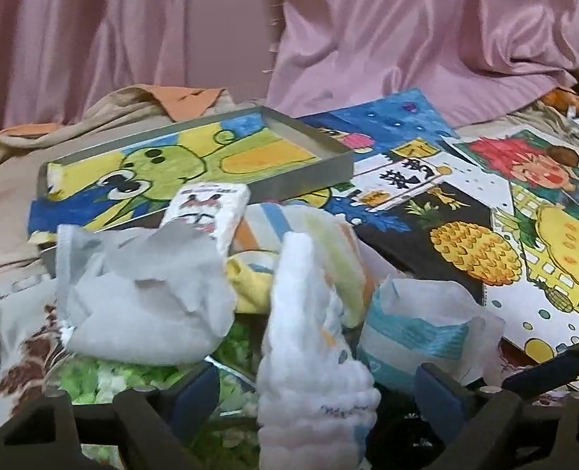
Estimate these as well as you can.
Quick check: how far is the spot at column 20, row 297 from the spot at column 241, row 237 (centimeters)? The distance from the spot at column 20, row 297 to the spot at column 241, row 237 is 24.1 cm.
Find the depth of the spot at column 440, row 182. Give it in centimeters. The spot at column 440, row 182 is at a depth of 50.9 cm.
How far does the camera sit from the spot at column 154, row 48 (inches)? In this image, the depth of the spot at column 154, row 48 is roughly 26.7 in.
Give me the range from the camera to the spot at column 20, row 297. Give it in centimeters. The distance between the lens and the spot at column 20, row 297 is 32.6 cm.
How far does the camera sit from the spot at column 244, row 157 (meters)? The spot at column 244, row 157 is at a depth of 0.551 m.
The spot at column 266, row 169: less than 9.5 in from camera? no
